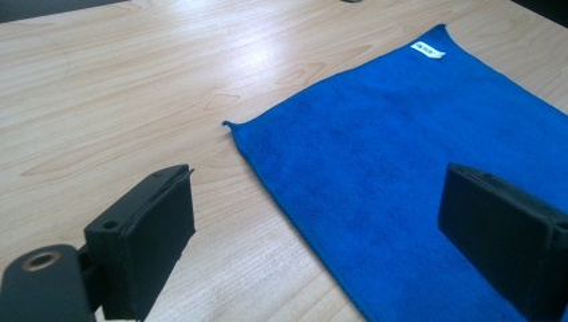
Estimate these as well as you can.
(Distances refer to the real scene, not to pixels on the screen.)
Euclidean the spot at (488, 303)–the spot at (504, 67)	286 mm
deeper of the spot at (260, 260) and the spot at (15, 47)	The spot at (15, 47)
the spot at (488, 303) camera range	170 mm
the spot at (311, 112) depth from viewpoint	245 mm
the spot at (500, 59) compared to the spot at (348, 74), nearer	The spot at (348, 74)
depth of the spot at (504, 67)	334 mm
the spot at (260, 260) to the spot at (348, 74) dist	196 mm
